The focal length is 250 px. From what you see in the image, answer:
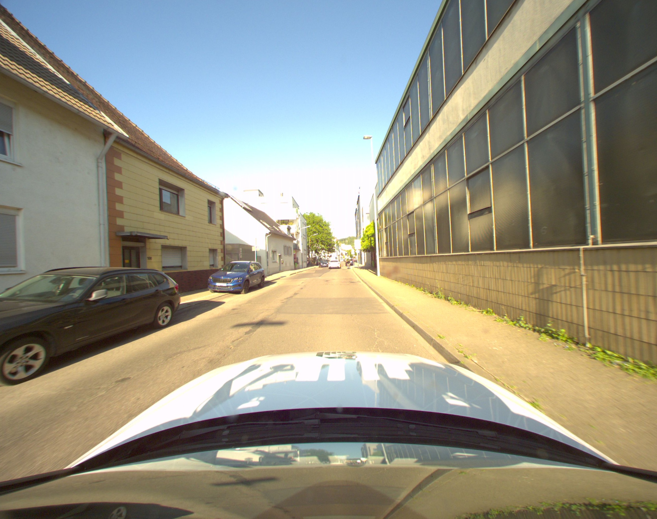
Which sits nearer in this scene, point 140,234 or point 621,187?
point 621,187

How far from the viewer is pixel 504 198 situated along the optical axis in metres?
5.00

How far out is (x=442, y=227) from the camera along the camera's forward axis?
25.8ft

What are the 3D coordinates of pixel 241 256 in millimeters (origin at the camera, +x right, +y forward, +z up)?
(-7608, 20471, 140)

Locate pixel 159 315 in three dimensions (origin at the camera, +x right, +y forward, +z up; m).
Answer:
(-4.38, 6.18, -1.43)

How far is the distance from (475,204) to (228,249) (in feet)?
59.1

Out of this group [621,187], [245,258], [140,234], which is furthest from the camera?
[245,258]

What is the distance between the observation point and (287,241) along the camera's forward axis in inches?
1370

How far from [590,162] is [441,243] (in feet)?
15.6

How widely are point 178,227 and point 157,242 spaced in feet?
5.54

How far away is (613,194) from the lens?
3.11 m

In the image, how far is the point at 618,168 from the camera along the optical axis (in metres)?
3.03

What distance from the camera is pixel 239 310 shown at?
841 centimetres

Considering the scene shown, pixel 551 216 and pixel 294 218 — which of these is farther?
pixel 294 218

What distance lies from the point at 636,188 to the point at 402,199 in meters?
9.26

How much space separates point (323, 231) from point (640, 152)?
71623mm

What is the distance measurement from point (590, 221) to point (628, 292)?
3.30 feet

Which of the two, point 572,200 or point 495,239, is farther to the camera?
point 495,239

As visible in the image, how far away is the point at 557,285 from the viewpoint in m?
3.76

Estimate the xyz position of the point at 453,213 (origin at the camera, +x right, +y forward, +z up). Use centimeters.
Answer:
(350, 717, 129)

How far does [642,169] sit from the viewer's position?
275cm

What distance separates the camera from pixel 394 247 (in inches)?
554

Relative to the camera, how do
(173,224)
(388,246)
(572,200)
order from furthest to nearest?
(388,246) > (173,224) > (572,200)
